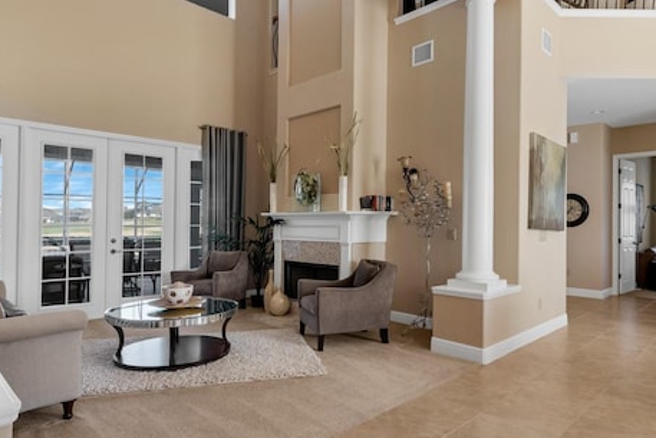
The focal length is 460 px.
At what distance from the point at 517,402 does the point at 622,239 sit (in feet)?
20.3

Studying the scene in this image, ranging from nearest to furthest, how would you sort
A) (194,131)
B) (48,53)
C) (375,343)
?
(375,343)
(48,53)
(194,131)

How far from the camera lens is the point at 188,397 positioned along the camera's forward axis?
3226 mm

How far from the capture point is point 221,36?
7.23 m

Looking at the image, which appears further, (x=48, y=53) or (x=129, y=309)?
(x=48, y=53)

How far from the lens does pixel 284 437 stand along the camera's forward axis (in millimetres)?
2604

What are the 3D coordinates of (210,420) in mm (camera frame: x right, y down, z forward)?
(-720, 1239, 2848)

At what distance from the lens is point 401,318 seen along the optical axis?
222 inches

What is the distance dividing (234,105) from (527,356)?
5.50 metres

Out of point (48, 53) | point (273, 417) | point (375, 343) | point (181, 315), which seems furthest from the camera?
point (48, 53)

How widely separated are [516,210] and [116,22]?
539cm

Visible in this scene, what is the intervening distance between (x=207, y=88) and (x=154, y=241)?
7.86 feet

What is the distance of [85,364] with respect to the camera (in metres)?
3.92

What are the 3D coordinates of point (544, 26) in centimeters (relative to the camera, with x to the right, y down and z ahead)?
(239, -211, 509)

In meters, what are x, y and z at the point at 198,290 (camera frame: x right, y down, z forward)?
(-1.66, 0.94, 6.07)

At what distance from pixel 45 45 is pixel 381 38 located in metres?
3.97

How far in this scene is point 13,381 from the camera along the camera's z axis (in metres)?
2.63

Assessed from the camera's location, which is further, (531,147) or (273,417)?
(531,147)

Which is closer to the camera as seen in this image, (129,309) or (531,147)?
(129,309)

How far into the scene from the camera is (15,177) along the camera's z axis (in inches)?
215

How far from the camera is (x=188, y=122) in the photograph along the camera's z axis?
6.85m

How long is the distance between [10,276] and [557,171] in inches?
249

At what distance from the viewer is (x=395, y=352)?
14.2 feet
